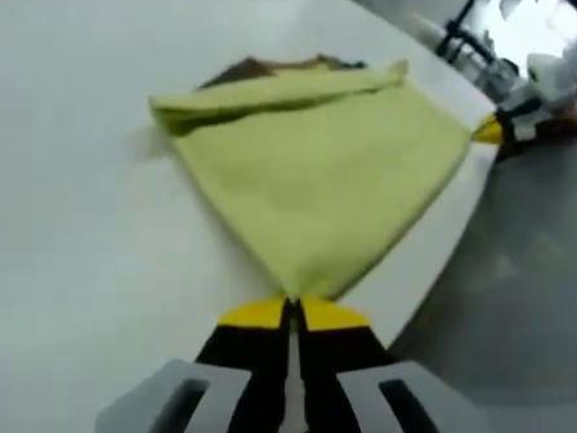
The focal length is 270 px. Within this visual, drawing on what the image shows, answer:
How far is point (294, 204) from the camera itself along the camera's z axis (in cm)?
16.6

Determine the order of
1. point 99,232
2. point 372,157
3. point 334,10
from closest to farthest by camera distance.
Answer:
point 99,232, point 372,157, point 334,10

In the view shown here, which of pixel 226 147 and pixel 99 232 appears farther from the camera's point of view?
pixel 226 147

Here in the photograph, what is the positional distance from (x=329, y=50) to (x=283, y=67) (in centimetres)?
14.1

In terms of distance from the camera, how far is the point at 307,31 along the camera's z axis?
387mm

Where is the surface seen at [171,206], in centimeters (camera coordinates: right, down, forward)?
(-6.8, -0.4, 15.0)

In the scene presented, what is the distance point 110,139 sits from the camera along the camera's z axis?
156 mm

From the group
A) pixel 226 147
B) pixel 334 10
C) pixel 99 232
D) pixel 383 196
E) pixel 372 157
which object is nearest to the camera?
pixel 99 232

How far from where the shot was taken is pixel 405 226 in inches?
7.58

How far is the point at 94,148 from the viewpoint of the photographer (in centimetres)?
14.8

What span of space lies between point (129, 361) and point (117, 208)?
0.279 ft

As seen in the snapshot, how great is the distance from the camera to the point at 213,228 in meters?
0.151

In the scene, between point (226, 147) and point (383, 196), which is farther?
point (383, 196)

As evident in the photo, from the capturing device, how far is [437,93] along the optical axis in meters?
0.430

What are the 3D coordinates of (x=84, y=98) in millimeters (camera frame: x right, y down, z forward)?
(-172, -92, 166)

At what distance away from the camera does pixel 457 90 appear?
520 millimetres

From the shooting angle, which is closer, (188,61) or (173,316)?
(173,316)

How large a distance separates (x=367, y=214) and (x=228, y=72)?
0.182 m

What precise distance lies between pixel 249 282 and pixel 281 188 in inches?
2.41

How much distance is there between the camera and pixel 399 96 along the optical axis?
325 mm

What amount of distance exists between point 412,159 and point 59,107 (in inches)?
12.73

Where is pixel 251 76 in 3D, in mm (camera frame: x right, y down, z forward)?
(-36, -132, 235)

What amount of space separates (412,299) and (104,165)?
0.221m
